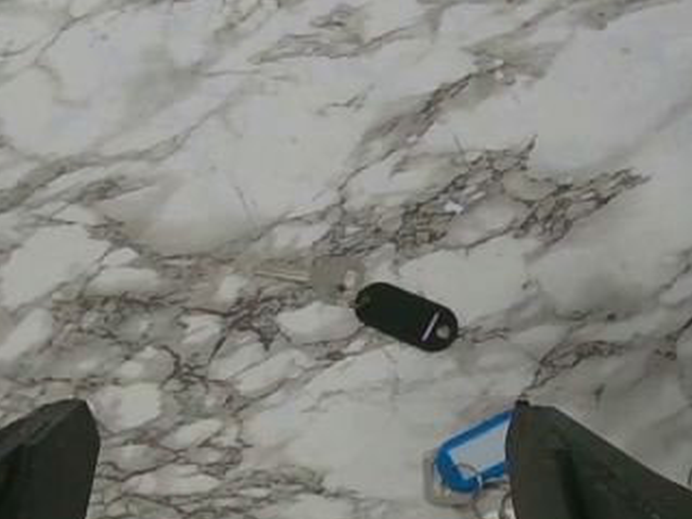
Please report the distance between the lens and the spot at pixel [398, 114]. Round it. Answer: approx. 17 inches
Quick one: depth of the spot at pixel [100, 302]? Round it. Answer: approx. 16 inches
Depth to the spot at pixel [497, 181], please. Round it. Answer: approx. 16 inches
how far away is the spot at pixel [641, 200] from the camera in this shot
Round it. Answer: approx. 16 inches
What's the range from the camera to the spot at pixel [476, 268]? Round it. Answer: approx. 15 inches
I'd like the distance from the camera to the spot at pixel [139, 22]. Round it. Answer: approx. 20 inches
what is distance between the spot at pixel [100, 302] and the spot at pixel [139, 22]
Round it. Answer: approx. 8 inches
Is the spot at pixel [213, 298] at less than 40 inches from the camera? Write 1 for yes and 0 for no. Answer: 1
